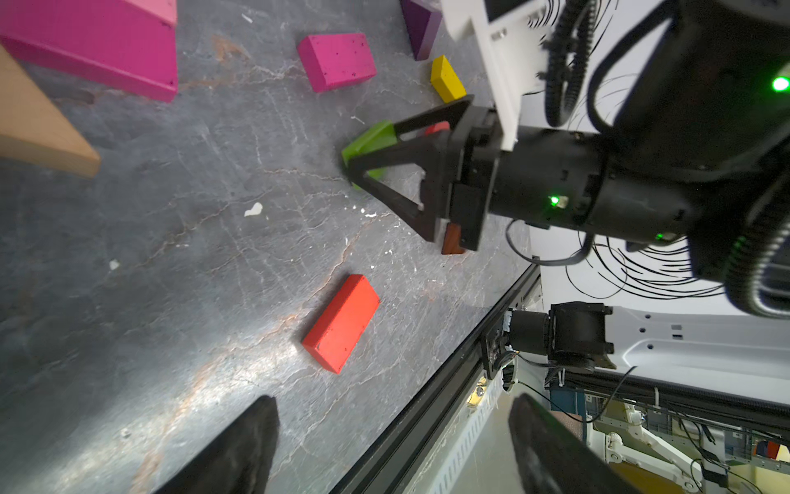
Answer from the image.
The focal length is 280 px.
### Determine whether the gripper is lined up with the green block @ (370, 141) to a tolerance of 40 mm. (Y/N)
N

### Quick one: is the red brick @ (342, 322) leftward of the tool tip? (Y/N)
Y

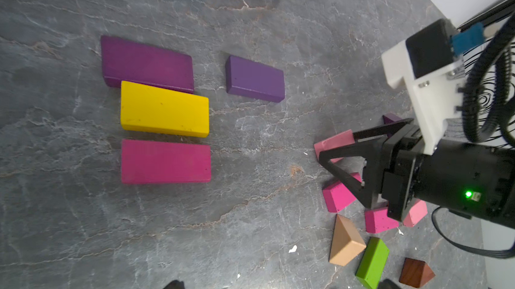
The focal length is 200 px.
### Determine whether the gripper is lined up with the magenta brick @ (165, 161) to a tolerance of 41 mm. (Y/N)
N

### Quick one: is the tan triangle leftward of the tool tip? (Y/N)
N

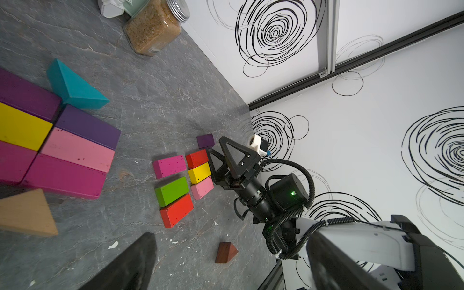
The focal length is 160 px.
### Quick one: is the teal triangle leftward of the tool tip? (Y/N)
Y

